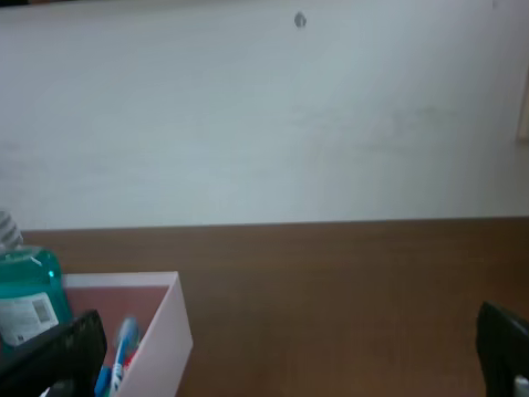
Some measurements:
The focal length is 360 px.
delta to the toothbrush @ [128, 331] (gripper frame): Left by 148 millimeters, then down by 197 millimeters, then forward by 194 millimeters.
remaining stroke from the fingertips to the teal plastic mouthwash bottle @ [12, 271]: 188 millimeters.
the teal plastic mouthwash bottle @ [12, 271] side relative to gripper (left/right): Left.
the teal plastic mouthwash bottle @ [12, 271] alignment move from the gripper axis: Left by 237 millimeters, then down by 122 millimeters.
